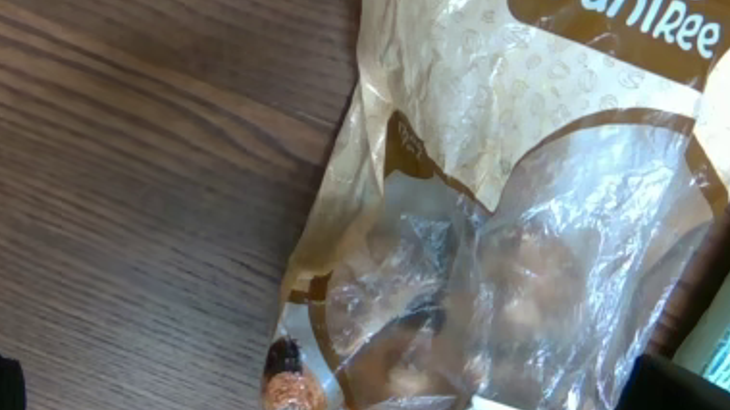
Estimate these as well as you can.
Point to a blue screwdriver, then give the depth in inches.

This image doesn't seem to have a blue screwdriver in it.

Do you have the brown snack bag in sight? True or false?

true

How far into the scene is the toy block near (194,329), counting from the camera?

I can't find the toy block in this picture.

